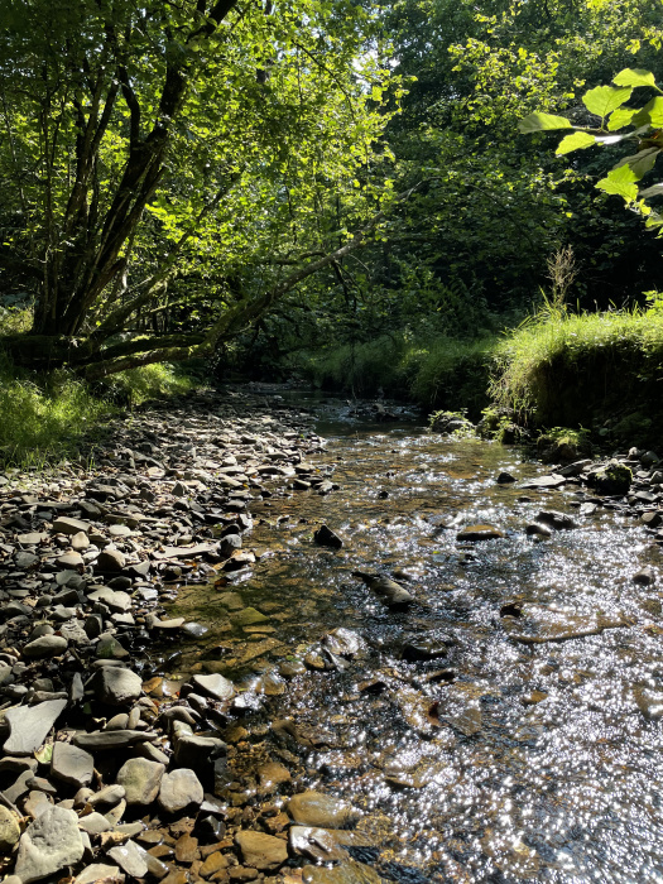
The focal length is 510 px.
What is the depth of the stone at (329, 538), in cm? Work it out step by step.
Edge pixels: (316, 529), (338, 549)
Actual span ≈ 26.3 cm
Span in the image = √((338 - 316)² + (549 - 529)²) = 30 px
Depth = focal length · actual span / span in the image = 510 · 26.3 / 30 = 447.1 cm
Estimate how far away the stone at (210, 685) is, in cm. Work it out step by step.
Edge pixels: (191, 678), (234, 694)
Actual span ≈ 23.3 cm
Span in the image = √((234 - 191)² + (694 - 678)²) = 46 px
Depth = focal length · actual span / span in the image = 510 · 23.3 / 46 = 258.3 cm
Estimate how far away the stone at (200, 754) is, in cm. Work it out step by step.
Edge pixels: (174, 747), (226, 754)
Actual span ≈ 21.6 cm
Span in the image = √((226 - 174)² + (754 - 747)²) = 52 px
Depth = focal length · actual span / span in the image = 510 · 21.6 / 52 = 211.8 cm
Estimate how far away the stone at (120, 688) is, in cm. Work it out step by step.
Edge pixels: (92, 682), (142, 682)
Actual span ≈ 23.6 cm
Span in the image = 142 - 92 = 50 px
Depth = focal length · actual span / span in the image = 510 · 23.6 / 50 = 240.7 cm
